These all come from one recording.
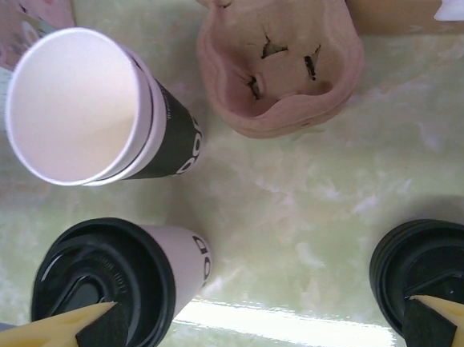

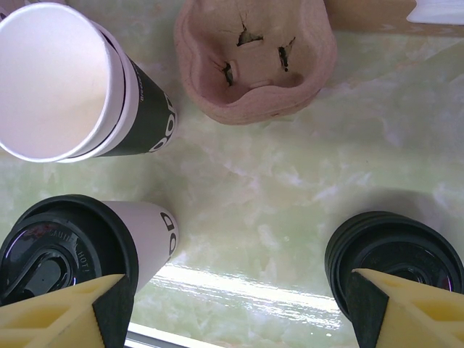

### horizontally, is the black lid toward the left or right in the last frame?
Right

